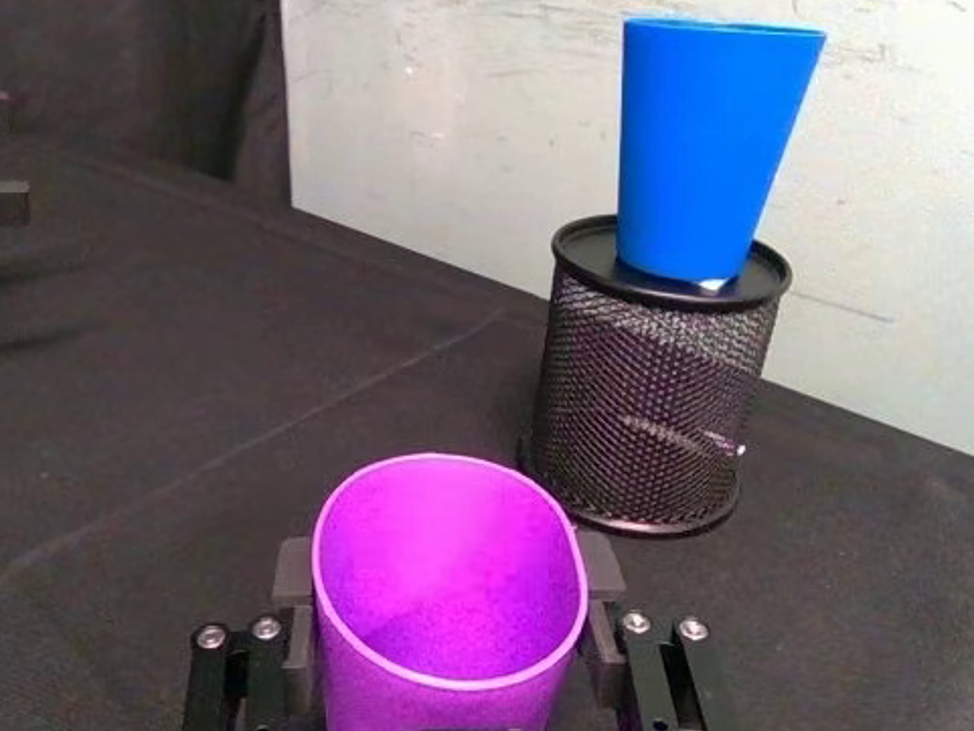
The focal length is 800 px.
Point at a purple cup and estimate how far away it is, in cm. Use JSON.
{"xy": [452, 588], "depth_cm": 17.5}
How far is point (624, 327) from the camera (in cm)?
26.9
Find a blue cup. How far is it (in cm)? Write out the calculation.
Pixel: (713, 92)
Endpoints: (707, 280), (724, 24)
Span in pixels = sqrt((724 - 707)**2 + (280 - 24)**2) = 257 px
Physical span ~ 8.4 cm
Distance = focal length * physical span / span in pixels = 800 * 8.4 / 257 = 26.1 cm
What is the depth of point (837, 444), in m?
0.36
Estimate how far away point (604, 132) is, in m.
0.73
